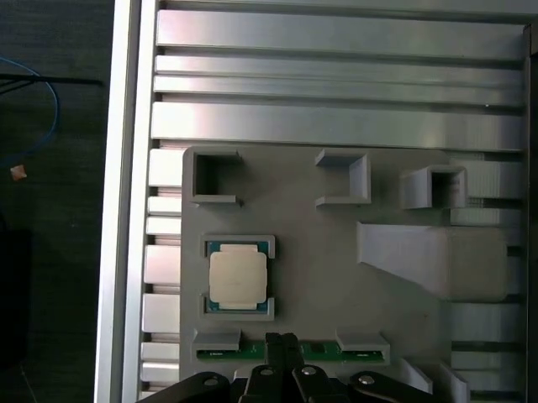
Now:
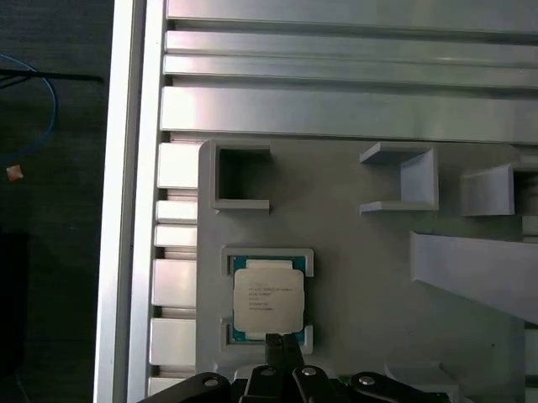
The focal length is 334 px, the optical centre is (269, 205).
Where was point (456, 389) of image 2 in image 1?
[388, 348]
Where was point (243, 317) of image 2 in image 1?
[217, 291]
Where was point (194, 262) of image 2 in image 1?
[179, 247]
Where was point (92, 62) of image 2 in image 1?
[94, 66]
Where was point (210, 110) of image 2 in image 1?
[193, 121]
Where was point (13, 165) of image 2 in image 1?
[17, 165]
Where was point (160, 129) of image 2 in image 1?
[151, 137]
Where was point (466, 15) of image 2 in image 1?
[406, 42]
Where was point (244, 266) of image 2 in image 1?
[218, 249]
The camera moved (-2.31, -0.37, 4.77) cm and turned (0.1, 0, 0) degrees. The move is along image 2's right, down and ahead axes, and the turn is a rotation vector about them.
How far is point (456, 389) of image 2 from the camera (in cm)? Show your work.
Same point in image 1: (388, 348)
Lens distortion: small
Without the rotation = (388, 348) rotated by (-0.1, 0, 0) degrees = (388, 349)
Disparity in x = 388 - 456 = -68 px
Pixels from centre = 388 - 269 = 119 px
Depth = (focal length · move right - pixels from centre · move ahead) / disparity = (334 · (-2.31) - 119 · 4.77) / (-68) = (-771.54 - 567.63) / (-68) = -1339.17 / (-68) = 19.7 cm
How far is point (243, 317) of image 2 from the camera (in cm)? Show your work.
Same point in image 1: (217, 291)
Lens distortion: small
Without the rotation = (217, 291) rotated by (-0.1, 0, 0) degrees = (217, 292)
Disparity in x = 217 - 243 = -26 px
Pixels from centre = 217 - 269 = -52 px
Depth = (focal length · move right - pixels from centre · move ahead) / disparity = (334 · (-2.31) - (-52) · 4.77) / (-26) = (-771.54 - (-248.04)) / (-26) = -523.5 / (-26) = 20.1 cm
